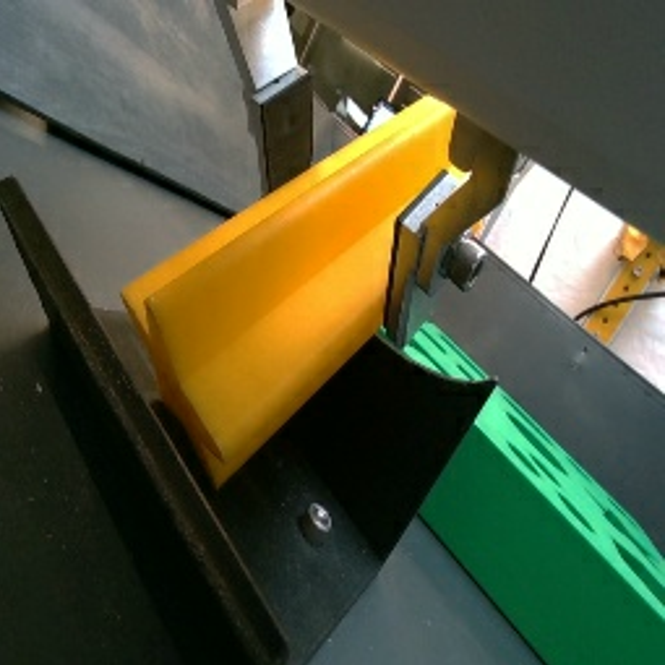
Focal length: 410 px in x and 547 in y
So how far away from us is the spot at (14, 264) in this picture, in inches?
About 5.9 inches.

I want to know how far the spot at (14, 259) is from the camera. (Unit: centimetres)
Around 15.3 centimetres.

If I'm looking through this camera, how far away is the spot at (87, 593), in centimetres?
Estimated at 9.0 centimetres.

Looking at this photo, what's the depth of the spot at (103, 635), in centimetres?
8.6 centimetres from the camera.

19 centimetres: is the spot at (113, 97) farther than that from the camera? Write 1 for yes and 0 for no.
1

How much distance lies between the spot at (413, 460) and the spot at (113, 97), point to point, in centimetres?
Estimated: 30.2 centimetres.

